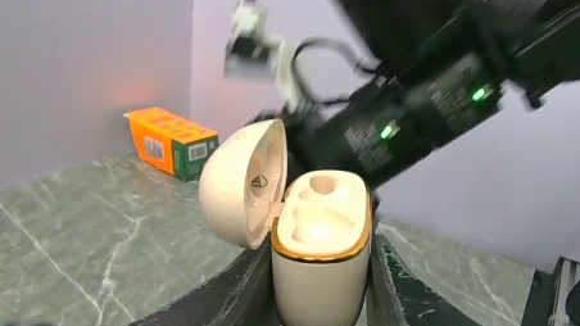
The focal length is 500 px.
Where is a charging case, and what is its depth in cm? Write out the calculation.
Pixel: (318, 222)
Endpoints: (235, 134), (361, 306)
Size in the image = √((361 − 235)² + (306 − 134)²) = 213 px
True size ≈ 5.1 cm
Depth = focal length × true size ÷ size in the image = 500 × 5.1 ÷ 213 = 12.0 cm
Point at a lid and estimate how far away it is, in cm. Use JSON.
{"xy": [241, 184], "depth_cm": 10.9}
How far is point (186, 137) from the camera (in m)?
0.796
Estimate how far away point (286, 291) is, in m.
0.112
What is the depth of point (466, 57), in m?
0.283
